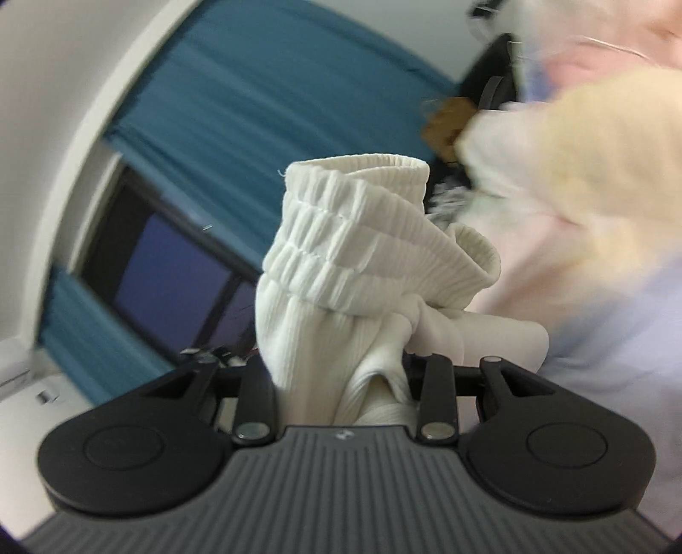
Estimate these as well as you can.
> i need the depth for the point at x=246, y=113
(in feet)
5.1
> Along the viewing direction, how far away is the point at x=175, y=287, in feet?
6.6
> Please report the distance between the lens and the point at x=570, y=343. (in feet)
0.7
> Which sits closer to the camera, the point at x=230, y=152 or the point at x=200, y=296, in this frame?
point at x=230, y=152
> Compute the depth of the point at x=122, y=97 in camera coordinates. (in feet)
5.0
